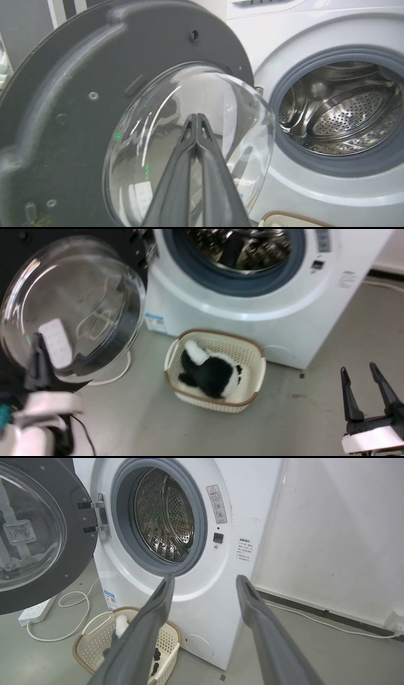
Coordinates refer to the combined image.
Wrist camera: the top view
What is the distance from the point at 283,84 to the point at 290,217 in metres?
0.42

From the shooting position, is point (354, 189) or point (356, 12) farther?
point (354, 189)

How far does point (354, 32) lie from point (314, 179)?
400mm

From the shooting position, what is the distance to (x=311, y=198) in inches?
17.80

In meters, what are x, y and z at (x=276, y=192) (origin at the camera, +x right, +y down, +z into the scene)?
(0.257, 0.275, 0.508)

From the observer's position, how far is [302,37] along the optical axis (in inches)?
13.73

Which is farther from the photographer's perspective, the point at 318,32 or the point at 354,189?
the point at 354,189

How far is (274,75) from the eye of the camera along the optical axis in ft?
1.35

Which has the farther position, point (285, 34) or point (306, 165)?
point (306, 165)

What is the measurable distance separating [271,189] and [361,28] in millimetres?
503

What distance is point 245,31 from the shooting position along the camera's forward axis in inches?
15.45

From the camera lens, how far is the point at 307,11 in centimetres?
31.5

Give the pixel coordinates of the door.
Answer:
(63, 110)

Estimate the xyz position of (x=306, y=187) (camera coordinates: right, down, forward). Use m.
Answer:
(0.327, 0.233, 0.457)

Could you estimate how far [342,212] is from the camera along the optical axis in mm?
415

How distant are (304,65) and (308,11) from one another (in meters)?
0.12

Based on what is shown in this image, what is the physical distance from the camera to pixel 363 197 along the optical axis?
383 millimetres

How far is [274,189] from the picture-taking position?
19.95 inches
